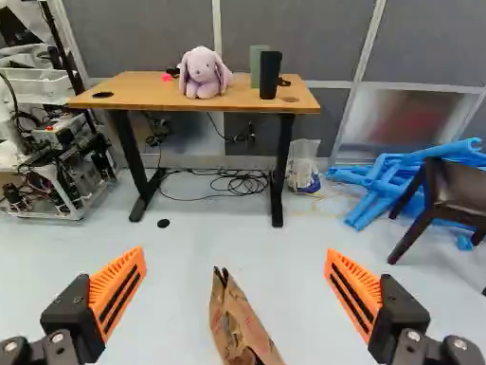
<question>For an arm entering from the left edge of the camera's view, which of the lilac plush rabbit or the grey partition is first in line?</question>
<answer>The lilac plush rabbit</answer>
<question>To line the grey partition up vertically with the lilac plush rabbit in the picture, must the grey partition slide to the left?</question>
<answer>Yes</answer>
